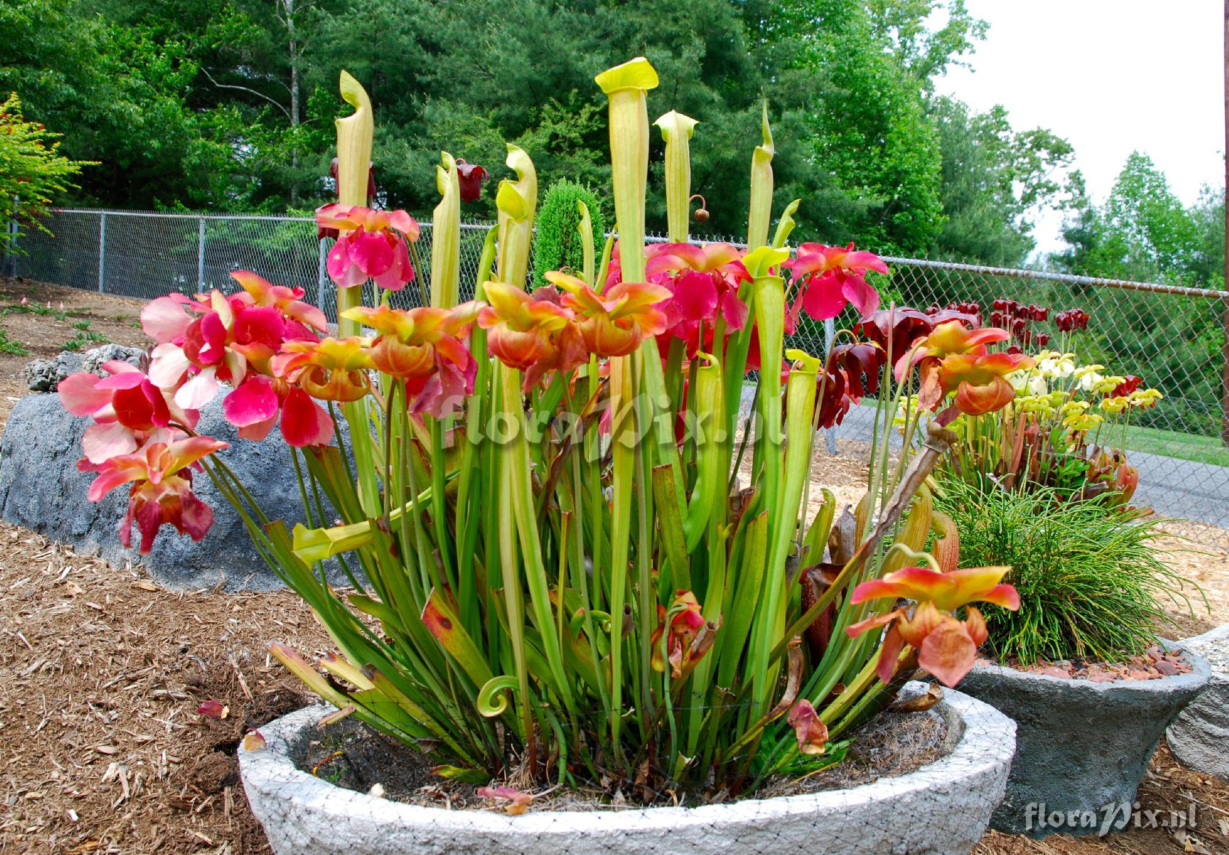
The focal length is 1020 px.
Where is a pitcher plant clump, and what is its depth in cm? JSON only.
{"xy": [576, 478], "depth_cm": 73.6}
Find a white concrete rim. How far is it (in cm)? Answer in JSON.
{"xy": [343, 806], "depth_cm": 66.9}
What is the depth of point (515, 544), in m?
0.716
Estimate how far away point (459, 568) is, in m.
0.770
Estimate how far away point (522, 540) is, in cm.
69.2
